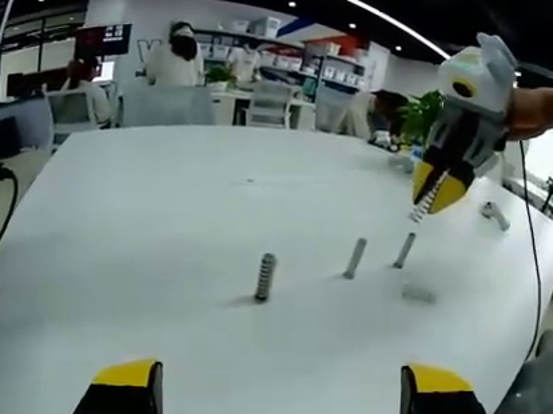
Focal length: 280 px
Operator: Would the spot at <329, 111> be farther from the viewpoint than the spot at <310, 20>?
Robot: No.
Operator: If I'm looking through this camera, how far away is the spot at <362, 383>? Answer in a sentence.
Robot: In this image, the depth of the spot at <362, 383> is roughly 0.21 meters.
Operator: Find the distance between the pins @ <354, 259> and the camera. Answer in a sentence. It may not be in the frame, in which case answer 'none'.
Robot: Seen from the camera, the pins @ <354, 259> lies at a depth of 0.35 meters.
